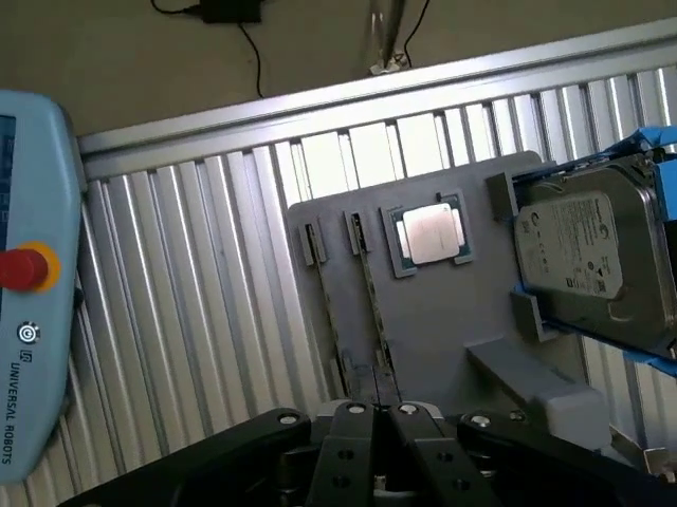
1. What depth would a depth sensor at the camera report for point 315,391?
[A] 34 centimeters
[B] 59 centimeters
A
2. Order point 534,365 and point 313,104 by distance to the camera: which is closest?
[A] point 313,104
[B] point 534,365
B
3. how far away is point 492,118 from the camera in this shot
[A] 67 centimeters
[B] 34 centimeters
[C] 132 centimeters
B
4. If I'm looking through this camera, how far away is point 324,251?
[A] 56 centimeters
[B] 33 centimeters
B
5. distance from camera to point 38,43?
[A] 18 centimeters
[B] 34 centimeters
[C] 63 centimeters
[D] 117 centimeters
D
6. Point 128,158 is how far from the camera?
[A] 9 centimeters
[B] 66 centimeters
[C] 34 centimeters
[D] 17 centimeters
C
